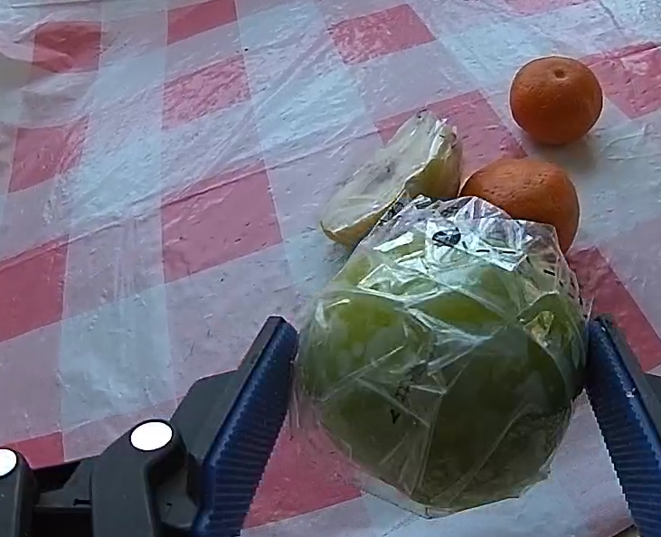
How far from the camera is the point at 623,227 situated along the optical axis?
0.198m

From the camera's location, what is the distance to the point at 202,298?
0.229 meters

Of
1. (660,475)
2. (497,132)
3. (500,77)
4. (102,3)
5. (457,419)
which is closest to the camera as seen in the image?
(660,475)

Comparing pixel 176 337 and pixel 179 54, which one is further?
pixel 179 54

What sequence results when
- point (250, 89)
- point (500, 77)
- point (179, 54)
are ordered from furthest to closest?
point (179, 54) → point (250, 89) → point (500, 77)

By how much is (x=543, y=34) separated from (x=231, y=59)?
197mm

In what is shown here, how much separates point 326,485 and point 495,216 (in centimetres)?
10.9

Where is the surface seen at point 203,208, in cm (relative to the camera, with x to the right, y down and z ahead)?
(-6.1, -2.7, 26.0)

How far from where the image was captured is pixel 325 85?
29.7 cm

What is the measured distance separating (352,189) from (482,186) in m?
0.053

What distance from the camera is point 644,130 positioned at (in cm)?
22.4

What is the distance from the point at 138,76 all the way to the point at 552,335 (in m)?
0.346

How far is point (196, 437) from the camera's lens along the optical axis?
84 mm

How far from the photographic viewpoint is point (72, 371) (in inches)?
8.75

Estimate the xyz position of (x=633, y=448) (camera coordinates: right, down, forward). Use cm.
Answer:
(4.7, 3.1, 7.7)

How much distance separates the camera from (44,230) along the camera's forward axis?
282 mm

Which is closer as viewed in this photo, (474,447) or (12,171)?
(474,447)

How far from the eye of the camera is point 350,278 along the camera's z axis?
0.111 meters

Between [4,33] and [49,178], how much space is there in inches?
6.01

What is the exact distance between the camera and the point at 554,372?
94 mm

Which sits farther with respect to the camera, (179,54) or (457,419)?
(179,54)

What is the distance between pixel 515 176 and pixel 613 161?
2.91 inches

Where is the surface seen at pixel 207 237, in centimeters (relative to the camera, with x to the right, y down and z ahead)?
(-5.6, -1.3, 24.8)
